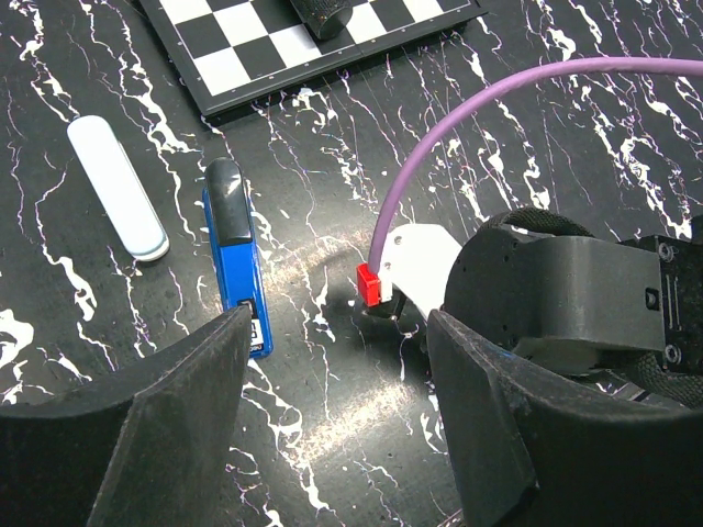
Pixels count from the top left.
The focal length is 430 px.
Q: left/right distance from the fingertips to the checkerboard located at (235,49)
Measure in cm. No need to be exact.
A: Close to 9 cm left.
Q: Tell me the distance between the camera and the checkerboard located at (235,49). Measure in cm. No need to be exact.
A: 37 cm from the camera.
